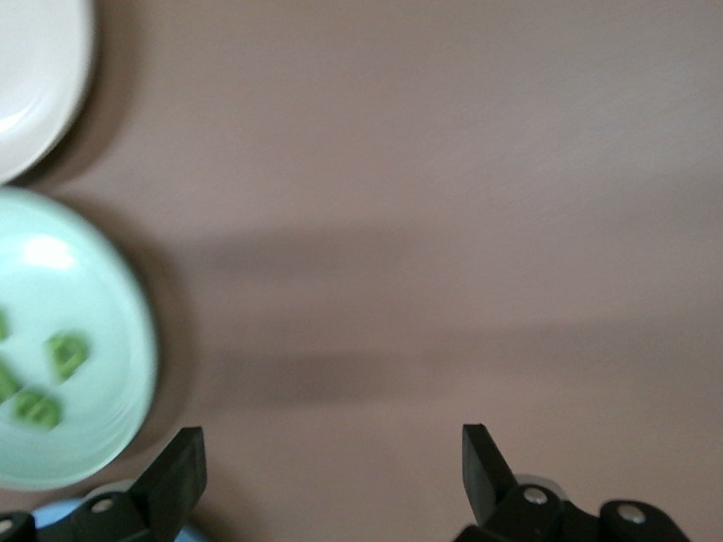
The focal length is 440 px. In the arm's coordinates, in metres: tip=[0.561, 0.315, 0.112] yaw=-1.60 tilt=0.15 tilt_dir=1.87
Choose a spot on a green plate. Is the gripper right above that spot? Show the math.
Green plate: at (66, 281)
Going straight down, the gripper lands at: (370, 338)
Offset right in the image ≈ -0.197 m
Offset up in the image ≈ 0.035 m
Image right, in the arm's axes = (cos(yaw), sin(yaw)) = (cos(-1.60), sin(-1.60)) = (-0.029, -1.000)
Image up, in the arm's axes = (-sin(yaw), cos(yaw)) = (1.000, -0.029)
Move = offset right × image right + offset up × image up = -0.197 × (-0.029, -1.000) + 0.035 × (1.000, -0.029) = (0.041, 0.196) m
Target = tip + move = (0.561, 0.315) + (0.041, 0.196) = (0.602, 0.511) m
Length of the move = √(0.041² + 0.196²) = 0.200 m
Lined up (within 0.02 m)? 0.200 ≥ 0.02, so no
